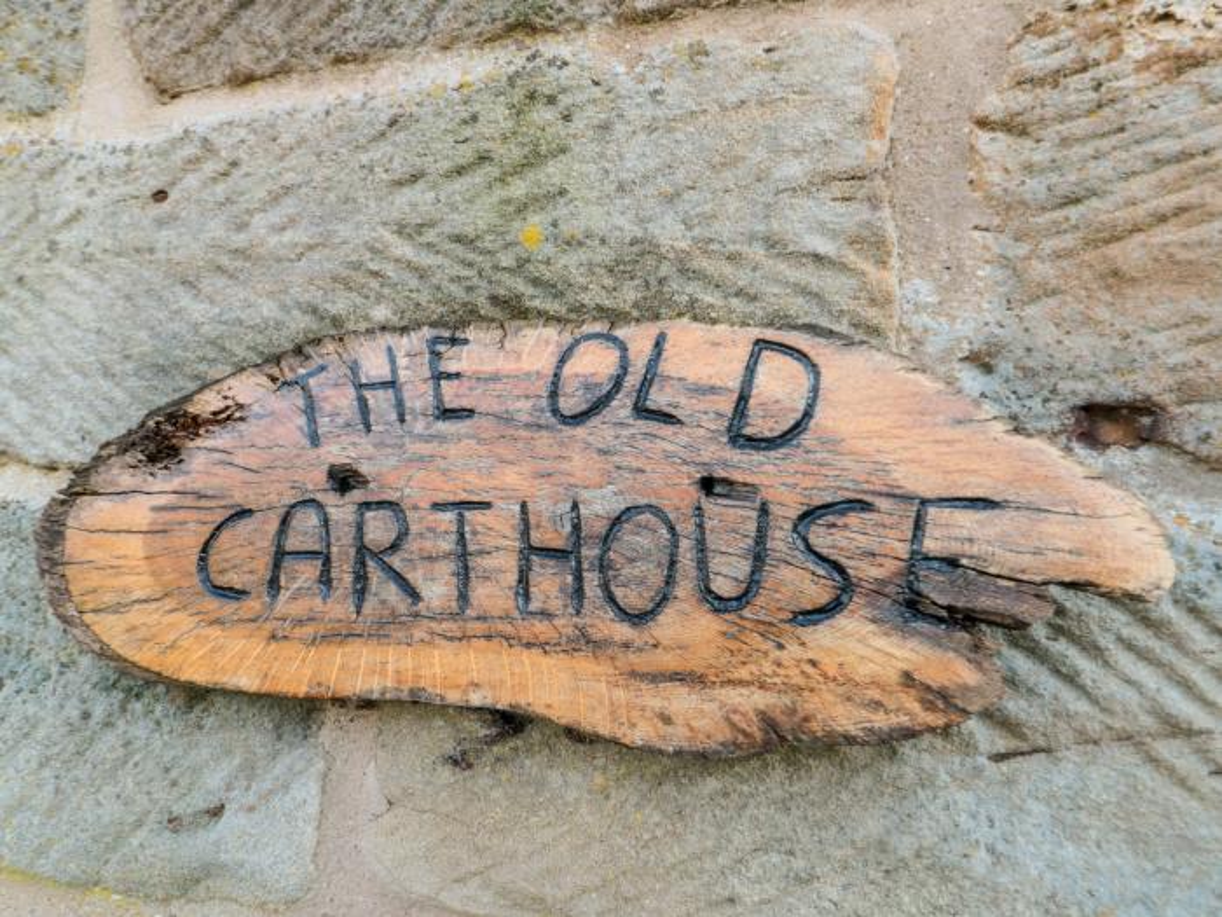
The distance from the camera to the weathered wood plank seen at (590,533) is 51.7 centimeters.
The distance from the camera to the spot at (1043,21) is 51.0 centimeters.
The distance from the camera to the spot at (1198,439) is 49.3 centimeters.
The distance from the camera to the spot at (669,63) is 55.6 centimeters.
